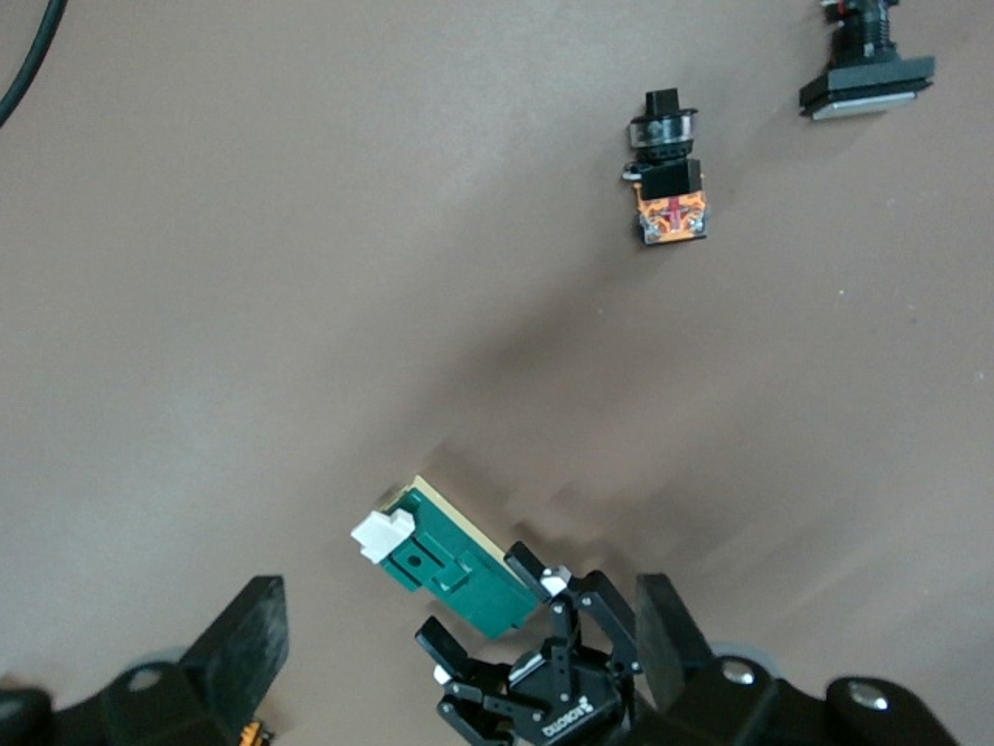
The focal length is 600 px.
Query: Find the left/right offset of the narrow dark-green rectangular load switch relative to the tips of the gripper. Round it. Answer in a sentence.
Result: That's 3 centimeters left.
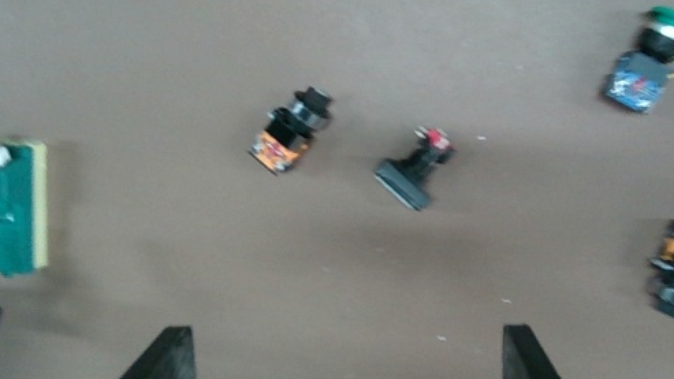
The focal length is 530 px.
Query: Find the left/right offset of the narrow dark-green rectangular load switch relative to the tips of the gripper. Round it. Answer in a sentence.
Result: That's 31 centimeters left.
